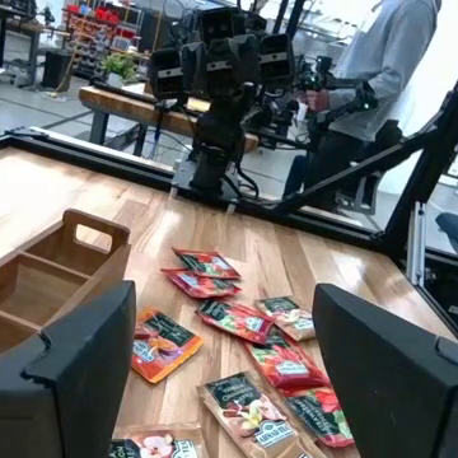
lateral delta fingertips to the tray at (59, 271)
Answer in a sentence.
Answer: The lateral move that lines the hand up with the tray is 12.5 centimetres left.
